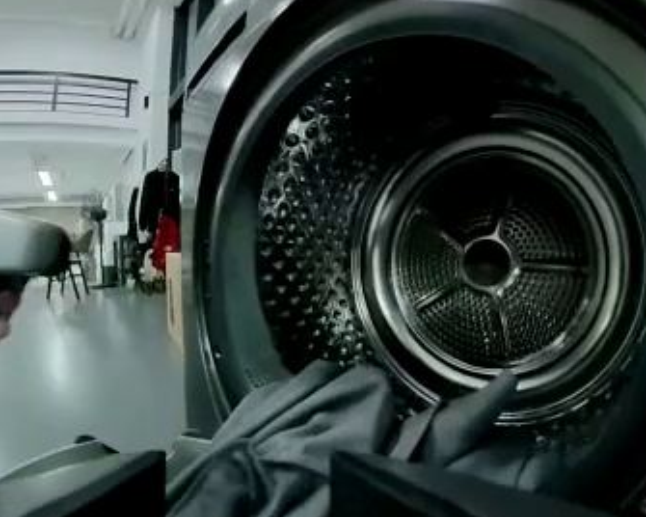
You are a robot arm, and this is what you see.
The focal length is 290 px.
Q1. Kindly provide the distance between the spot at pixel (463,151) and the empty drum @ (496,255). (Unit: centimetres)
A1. 21.3

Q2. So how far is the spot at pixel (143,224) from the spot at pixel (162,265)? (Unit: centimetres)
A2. 52.3

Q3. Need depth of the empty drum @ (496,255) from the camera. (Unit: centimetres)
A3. 55.5

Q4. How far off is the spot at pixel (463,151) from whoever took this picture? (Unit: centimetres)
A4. 59.0

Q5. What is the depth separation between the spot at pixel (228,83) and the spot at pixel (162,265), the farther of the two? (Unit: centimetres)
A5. 249.1

